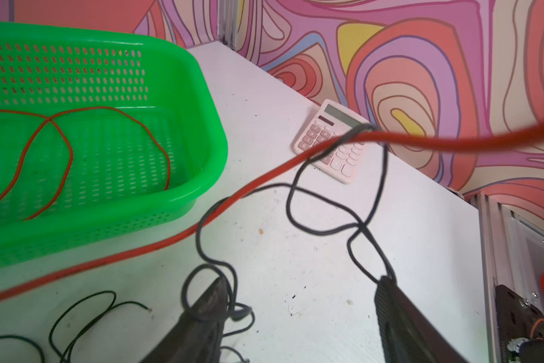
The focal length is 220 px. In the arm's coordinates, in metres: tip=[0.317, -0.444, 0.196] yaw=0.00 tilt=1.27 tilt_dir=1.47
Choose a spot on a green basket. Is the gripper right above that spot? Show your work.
Green basket: pixel (49, 70)
Where the gripper would land: (245, 356)
Error right in the image: about -0.294 m
Error up in the image: about 0.250 m
Image right, in the arm's axes = (cos(yaw), sin(yaw)) = (cos(0.00), sin(0.00)) = (1.000, 0.000)
Image up, in the arm's axes = (-sin(yaw), cos(yaw)) = (0.000, 1.000)
Move = error right * image right + error up * image up = -0.294 * (1.000, 0.000) + 0.250 * (0.000, 1.000) = (-0.294, 0.250) m
New position = tip + move = (0.317, -0.444) + (-0.294, 0.250) = (0.023, -0.194) m
Distance to move = sqrt((-0.294)^2 + 0.250^2) = 0.386 m
Lined up (within 0.02 m)? 0.386 >= 0.02, so no
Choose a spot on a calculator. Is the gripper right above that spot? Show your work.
Calculator: pixel (334, 119)
Where the gripper would land: (245, 356)
Error right in the image: about 0.117 m
Error up in the image: about 0.347 m
Image right, in the arm's axes = (cos(yaw), sin(yaw)) = (cos(0.00), sin(0.00)) = (1.000, 0.000)
Image up, in the arm's axes = (-sin(yaw), cos(yaw)) = (0.000, 1.000)
Move = error right * image right + error up * image up = 0.117 * (1.000, 0.000) + 0.347 * (0.000, 1.000) = (0.117, 0.347) m
New position = tip + move = (0.317, -0.444) + (0.117, 0.347) = (0.434, -0.097) m
Distance to move = sqrt(0.117^2 + 0.347^2) = 0.366 m
Lined up (within 0.02 m)? 0.366 >= 0.02, so no
